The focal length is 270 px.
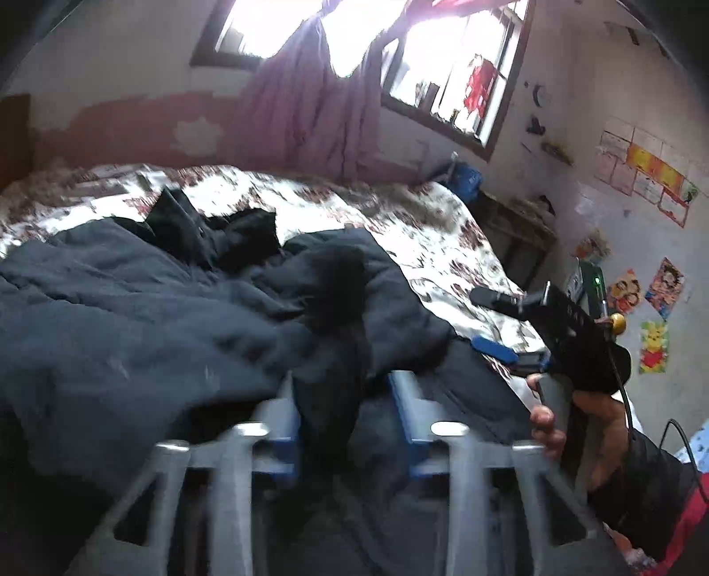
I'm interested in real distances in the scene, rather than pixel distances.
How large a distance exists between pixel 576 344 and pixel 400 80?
146.3cm

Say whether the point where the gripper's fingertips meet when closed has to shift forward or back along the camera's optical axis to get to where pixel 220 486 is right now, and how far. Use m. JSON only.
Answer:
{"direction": "back", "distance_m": 0.081}

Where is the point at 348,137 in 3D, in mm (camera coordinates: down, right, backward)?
(-745, -8, -1024)

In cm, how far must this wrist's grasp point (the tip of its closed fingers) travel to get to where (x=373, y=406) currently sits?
9.6

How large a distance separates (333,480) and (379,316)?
17.8 centimetres

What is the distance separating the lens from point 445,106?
3.870 ft

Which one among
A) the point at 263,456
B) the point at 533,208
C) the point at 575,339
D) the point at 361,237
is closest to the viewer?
the point at 263,456

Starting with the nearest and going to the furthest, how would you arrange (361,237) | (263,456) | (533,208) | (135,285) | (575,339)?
(263,456), (575,339), (135,285), (361,237), (533,208)

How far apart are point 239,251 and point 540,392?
1.313 feet

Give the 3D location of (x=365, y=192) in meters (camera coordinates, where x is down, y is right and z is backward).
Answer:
(-0.493, 0.067, -1.087)

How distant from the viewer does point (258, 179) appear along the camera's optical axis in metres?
0.792

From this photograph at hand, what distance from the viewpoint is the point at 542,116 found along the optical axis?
1276 millimetres

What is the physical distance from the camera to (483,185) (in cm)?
153.6

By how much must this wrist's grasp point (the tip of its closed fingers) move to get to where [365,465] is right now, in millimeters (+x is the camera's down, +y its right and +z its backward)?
(74, 11, -38)

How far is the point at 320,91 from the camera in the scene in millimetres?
871

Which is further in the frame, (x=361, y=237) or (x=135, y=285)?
(x=361, y=237)

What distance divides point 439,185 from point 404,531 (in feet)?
4.387

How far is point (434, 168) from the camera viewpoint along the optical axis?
1351 mm

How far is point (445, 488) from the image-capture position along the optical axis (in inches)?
2.40

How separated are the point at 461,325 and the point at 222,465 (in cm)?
37.2

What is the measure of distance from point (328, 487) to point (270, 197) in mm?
782

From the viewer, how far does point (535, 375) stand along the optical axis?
0.216 m

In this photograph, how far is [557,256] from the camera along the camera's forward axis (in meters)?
1.923

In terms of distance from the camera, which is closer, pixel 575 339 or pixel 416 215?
pixel 575 339

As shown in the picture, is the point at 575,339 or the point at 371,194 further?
the point at 371,194

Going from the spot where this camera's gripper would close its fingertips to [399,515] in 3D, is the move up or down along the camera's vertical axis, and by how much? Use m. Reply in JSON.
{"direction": "down", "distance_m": 0.096}

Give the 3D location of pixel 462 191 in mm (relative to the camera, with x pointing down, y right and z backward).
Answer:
(-580, 555, -1185)
